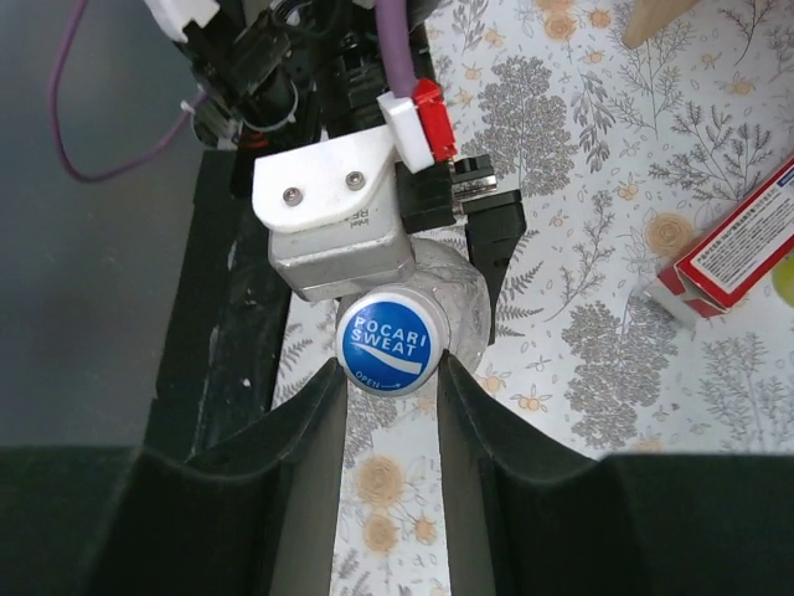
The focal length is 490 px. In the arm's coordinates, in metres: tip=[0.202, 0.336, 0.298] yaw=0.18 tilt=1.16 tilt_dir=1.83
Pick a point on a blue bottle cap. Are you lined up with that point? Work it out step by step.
Blue bottle cap: pixel (392, 334)
Going straight down, the gripper lands at: (392, 366)
Error right in the image ≈ 0.004 m
Error up in the image ≈ 0.005 m
Image right, in the arm's axes = (cos(yaw), sin(yaw)) = (cos(0.18), sin(0.18)) = (0.984, 0.179)
Image up, in the arm's axes = (-sin(yaw), cos(yaw)) = (-0.179, 0.984)
Move = error right * image right + error up * image up = 0.004 * (0.984, 0.179) + 0.005 * (-0.179, 0.984) = (0.003, 0.006) m
Target = tip + move = (0.202, 0.336) + (0.003, 0.006) = (0.205, 0.342) m
Distance to move = sqrt(0.003^2 + 0.006^2) = 0.007 m
Lined up (within 0.02 m)? 0.007 < 0.02, so yes
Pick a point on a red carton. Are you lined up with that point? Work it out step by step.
Red carton: pixel (735, 255)
Going straight down, the gripper lands at: (392, 366)
Error right in the image ≈ 0.218 m
Error up in the image ≈ 0.113 m
Image right, in the arm's axes = (cos(yaw), sin(yaw)) = (cos(0.18), sin(0.18)) = (0.984, 0.179)
Image up, in the arm's axes = (-sin(yaw), cos(yaw)) = (-0.179, 0.984)
Move = error right * image right + error up * image up = 0.218 * (0.984, 0.179) + 0.113 * (-0.179, 0.984) = (0.194, 0.150) m
Target = tip + move = (0.202, 0.336) + (0.194, 0.150) = (0.396, 0.486) m
Distance to move = sqrt(0.194^2 + 0.150^2) = 0.245 m
Lined up (within 0.02 m)? 0.245 >= 0.02, so no
